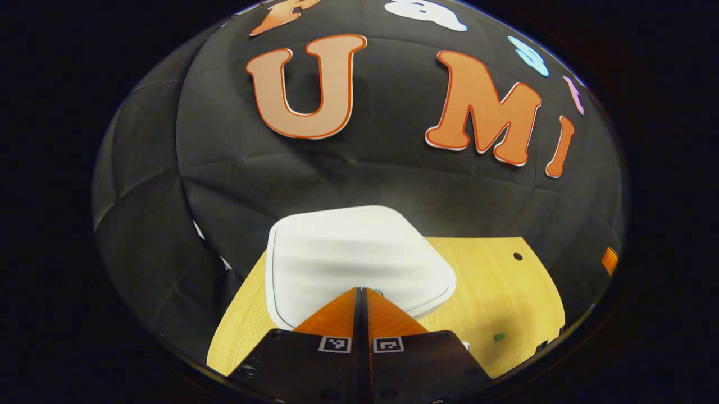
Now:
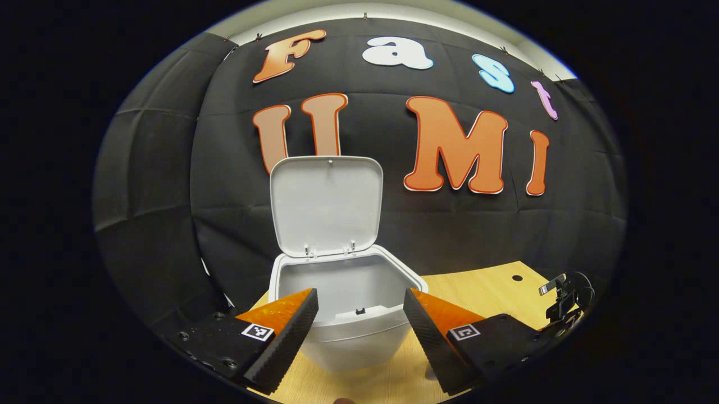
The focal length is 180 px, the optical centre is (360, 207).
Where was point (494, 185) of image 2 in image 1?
[518, 157]
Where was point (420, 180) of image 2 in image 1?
[444, 136]
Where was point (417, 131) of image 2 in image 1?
[447, 84]
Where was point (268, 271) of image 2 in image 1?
[265, 227]
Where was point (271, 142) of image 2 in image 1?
[266, 88]
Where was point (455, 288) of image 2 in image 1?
[458, 256]
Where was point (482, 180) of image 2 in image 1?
[508, 149]
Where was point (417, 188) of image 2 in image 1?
[438, 144]
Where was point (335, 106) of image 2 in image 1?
[349, 47]
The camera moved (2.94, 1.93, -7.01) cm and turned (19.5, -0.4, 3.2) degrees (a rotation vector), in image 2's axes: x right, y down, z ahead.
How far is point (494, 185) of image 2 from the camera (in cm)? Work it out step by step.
Same point in image 1: (518, 157)
Lens distortion: too large to triangulate
Estimated depth ≈ 49.3 cm
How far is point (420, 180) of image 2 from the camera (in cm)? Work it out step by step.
Same point in image 1: (444, 136)
Lens distortion: too large to triangulate
Estimated depth ≈ 50.5 cm
